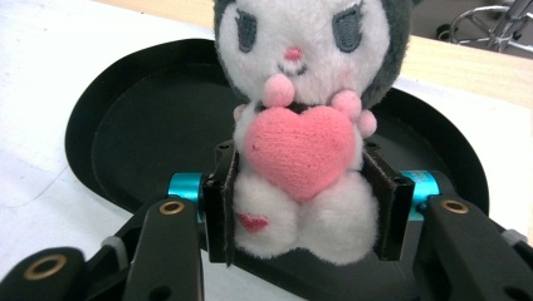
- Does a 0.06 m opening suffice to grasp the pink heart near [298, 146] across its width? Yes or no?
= yes
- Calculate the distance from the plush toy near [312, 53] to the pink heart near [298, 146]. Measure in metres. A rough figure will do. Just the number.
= 0.03
